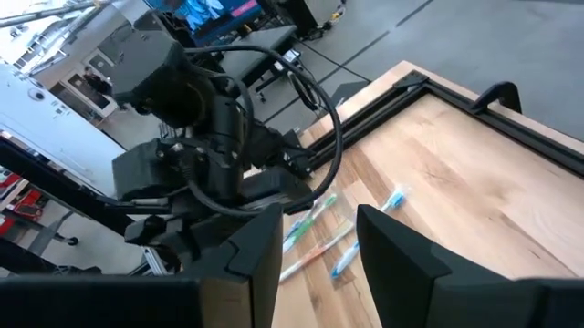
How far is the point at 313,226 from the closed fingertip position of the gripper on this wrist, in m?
0.478

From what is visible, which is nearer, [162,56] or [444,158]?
[162,56]

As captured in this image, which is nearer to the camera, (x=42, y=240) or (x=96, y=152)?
(x=42, y=240)

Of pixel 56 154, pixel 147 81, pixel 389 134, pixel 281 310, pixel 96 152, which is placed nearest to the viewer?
pixel 147 81

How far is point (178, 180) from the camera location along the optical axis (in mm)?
213

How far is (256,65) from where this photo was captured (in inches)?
41.99

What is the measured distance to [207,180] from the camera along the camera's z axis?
22.4cm

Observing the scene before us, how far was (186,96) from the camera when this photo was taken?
24.7 cm

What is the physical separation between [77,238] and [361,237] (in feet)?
15.587

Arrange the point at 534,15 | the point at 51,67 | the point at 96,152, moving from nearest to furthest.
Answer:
1. the point at 534,15
2. the point at 96,152
3. the point at 51,67

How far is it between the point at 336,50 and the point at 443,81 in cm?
301.0

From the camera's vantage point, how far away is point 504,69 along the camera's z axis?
1.750m

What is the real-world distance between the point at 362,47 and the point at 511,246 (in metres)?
3.003

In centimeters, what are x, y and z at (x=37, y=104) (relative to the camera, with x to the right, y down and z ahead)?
(-304.4, -72.8, 350.8)

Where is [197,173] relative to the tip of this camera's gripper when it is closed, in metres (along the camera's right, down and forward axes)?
(-0.081, -0.012, 0.112)

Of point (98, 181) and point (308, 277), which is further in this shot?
point (98, 181)

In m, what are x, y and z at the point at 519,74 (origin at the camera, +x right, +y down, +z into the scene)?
(1.292, -0.517, 1.667)

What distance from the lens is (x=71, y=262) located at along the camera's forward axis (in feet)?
11.336

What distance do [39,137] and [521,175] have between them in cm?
460.0

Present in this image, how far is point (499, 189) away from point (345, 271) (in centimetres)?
25.6

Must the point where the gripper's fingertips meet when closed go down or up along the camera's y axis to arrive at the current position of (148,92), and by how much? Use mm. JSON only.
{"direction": "up", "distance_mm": 74}

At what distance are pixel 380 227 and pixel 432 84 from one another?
0.635 m

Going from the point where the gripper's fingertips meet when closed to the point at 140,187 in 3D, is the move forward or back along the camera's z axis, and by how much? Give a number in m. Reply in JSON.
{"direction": "forward", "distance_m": 0.094}

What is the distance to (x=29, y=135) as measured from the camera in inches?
136.83

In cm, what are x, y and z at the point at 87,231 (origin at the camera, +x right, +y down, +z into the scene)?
(-269.0, 87.7, 384.7)

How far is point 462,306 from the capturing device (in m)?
0.049

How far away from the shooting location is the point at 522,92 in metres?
1.568
